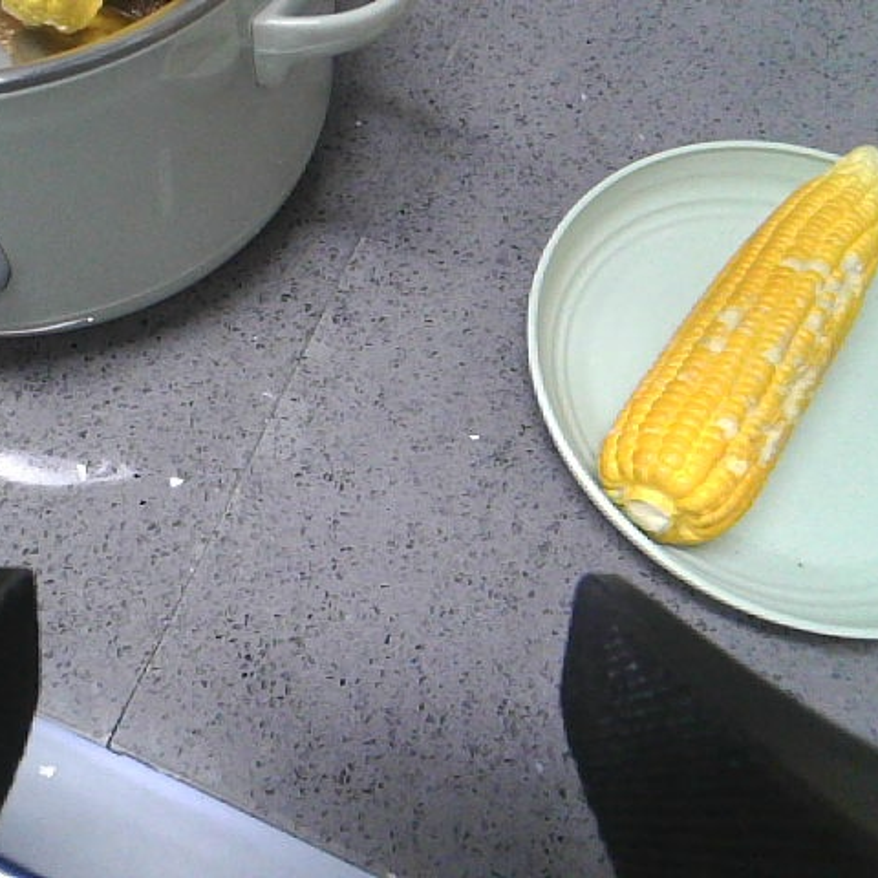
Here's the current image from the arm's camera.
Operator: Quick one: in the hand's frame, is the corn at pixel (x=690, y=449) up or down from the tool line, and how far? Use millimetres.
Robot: 41mm down
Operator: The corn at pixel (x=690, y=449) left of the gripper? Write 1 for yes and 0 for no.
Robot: 0
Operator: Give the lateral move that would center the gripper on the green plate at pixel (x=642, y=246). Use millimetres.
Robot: 131mm to the right
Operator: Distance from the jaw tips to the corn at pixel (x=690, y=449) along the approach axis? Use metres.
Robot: 0.157m
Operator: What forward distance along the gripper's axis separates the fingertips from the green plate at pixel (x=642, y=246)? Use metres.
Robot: 0.258m
